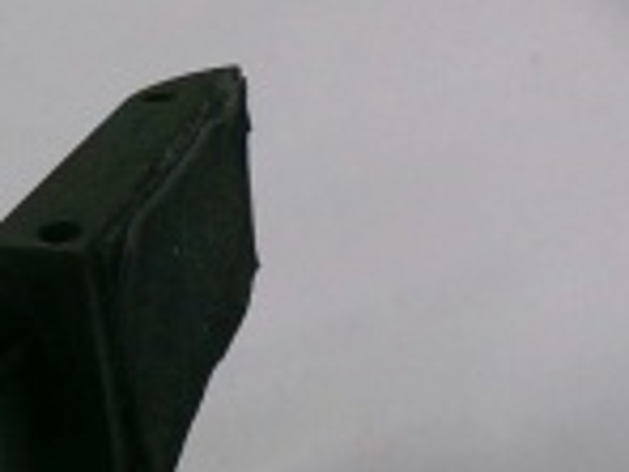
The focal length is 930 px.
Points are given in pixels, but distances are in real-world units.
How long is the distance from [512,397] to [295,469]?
0.144 ft

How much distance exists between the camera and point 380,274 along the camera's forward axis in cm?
20.9

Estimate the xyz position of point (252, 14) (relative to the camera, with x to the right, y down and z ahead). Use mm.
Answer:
(-17, -66, 276)

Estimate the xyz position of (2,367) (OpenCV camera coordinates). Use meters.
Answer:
(-0.023, 0.010, 0.077)

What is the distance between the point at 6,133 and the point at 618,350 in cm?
16.1

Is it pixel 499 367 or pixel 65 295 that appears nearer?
pixel 65 295

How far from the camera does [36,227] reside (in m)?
0.08

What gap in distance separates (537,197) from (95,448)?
0.16 meters

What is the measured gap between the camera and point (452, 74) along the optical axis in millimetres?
251

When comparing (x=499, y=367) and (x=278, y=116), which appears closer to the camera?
(x=499, y=367)

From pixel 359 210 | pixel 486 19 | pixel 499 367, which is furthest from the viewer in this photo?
pixel 486 19

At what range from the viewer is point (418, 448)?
0.595 feet

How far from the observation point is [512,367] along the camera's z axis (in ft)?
0.62

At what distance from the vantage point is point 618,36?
0.840 ft

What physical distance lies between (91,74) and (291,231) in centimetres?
8.3

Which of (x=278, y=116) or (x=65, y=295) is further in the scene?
(x=278, y=116)

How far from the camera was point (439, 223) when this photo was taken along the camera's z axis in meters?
0.22

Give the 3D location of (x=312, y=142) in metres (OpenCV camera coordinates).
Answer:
(0.000, -0.024, 0.238)

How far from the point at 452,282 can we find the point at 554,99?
0.07m

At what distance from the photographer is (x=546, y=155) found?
228 millimetres

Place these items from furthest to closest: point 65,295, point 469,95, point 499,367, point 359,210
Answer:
point 469,95 → point 359,210 → point 499,367 → point 65,295

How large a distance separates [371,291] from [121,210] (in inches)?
5.16

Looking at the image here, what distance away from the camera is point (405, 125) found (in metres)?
0.24
